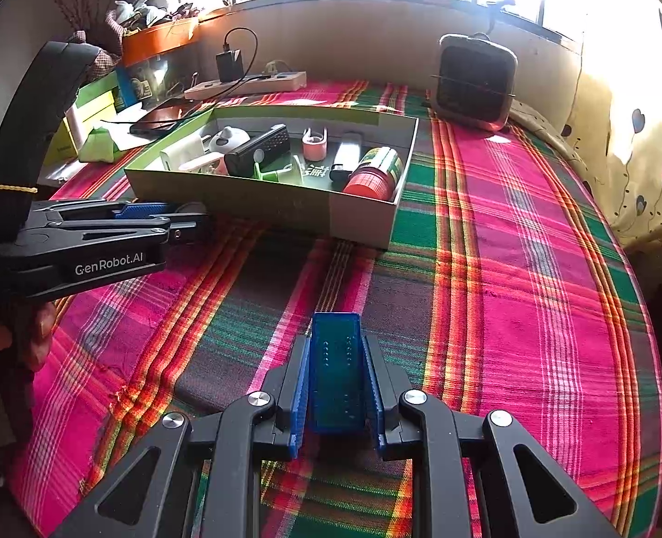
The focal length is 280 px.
Query: Could you estimate how far the spot at (176, 183) is from the camera?
a: 32.4 centimetres
b: 18.9 centimetres
Result: b
Query: So how far away from us is the blue rectangular block at (337, 374) in this picture?
a: 10.9 centimetres
b: 23.3 centimetres
c: 5.1 centimetres
Result: a
Query: Is it the case that the spot at (270, 40) is closer to the camera than the plaid cloth at (519, 286)?
a: No
b: Yes
Result: a
Query: Taking the spot at (503, 396) as the closer one, how much farther is the spot at (261, 146)?
a: 11.4 centimetres
b: 6.7 centimetres
c: 3.9 centimetres
Result: a
